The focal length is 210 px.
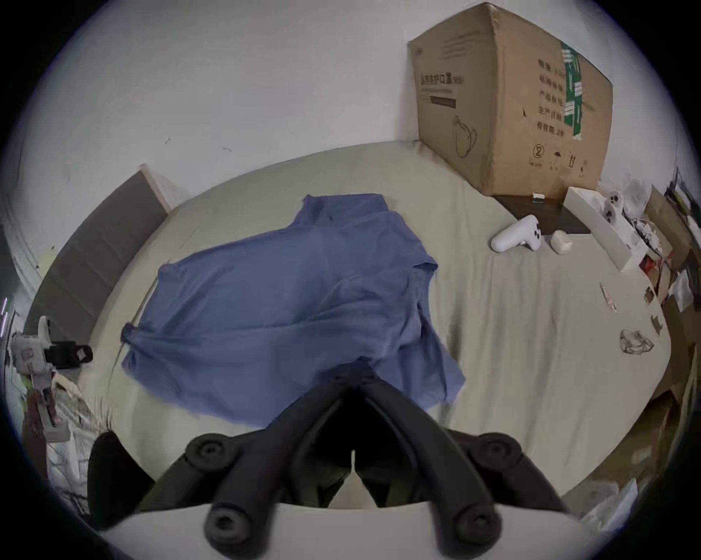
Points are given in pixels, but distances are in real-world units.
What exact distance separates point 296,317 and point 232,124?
1.024 meters

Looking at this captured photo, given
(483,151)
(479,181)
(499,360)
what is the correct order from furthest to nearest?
(479,181), (483,151), (499,360)

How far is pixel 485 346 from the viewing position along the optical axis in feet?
0.703

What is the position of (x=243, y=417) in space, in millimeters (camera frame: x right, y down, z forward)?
(-135, 173, 201)

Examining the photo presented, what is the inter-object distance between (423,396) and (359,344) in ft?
0.304

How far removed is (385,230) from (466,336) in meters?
0.225

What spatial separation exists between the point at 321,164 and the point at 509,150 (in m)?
0.633

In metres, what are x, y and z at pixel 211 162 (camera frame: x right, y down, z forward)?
(-0.744, -0.630, 0.828)

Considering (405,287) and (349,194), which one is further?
(349,194)

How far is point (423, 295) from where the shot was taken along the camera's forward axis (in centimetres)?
27.3

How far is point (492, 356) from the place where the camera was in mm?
204

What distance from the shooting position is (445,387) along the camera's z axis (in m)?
0.192

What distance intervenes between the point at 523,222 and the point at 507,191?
20.1 cm

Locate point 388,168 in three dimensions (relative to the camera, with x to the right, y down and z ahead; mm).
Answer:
(118, -349, 578)

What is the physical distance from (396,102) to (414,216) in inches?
28.82

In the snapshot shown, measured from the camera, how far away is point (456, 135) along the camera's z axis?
47.8 centimetres

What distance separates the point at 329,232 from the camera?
0.372 m

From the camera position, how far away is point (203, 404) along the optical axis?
21.1 cm

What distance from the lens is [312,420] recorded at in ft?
0.202

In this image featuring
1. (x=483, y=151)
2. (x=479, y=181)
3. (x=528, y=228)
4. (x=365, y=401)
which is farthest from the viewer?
(x=479, y=181)

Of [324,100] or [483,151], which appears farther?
[324,100]

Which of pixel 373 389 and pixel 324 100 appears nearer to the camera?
pixel 373 389

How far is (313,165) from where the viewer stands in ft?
2.333
